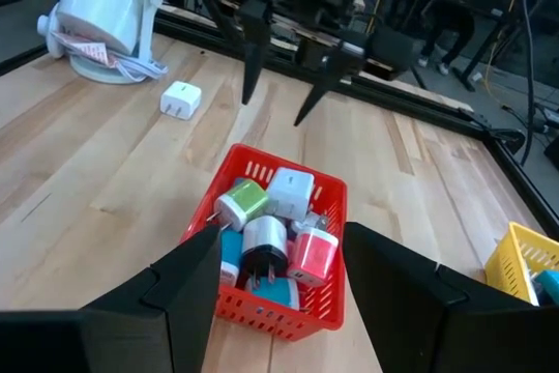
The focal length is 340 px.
What's the forward offset of the pink-and-white power adapter at 316,244 from the fingertips along the tool axis?
Answer: 120 mm
what move, relative to the hand itself, reaches the white plug at 180,97
Answer: 107 mm to the left, 8 mm up, 330 mm forward
I want to point straight at the pink-and-white power adapter at 316,244. In my camera view, up or down?
Answer: Down
